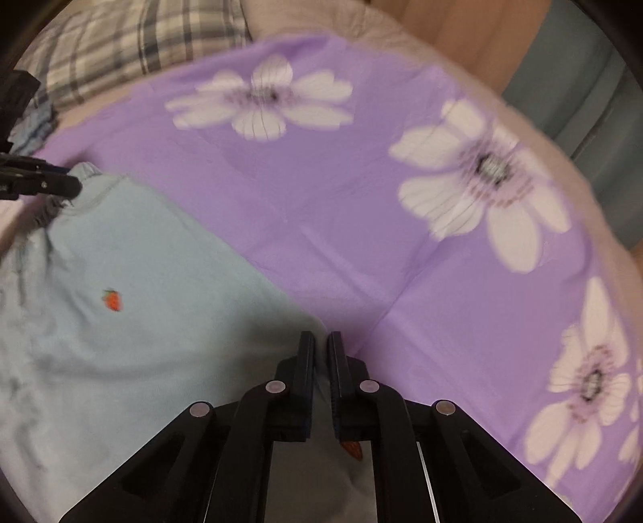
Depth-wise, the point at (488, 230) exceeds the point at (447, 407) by 5 inches.
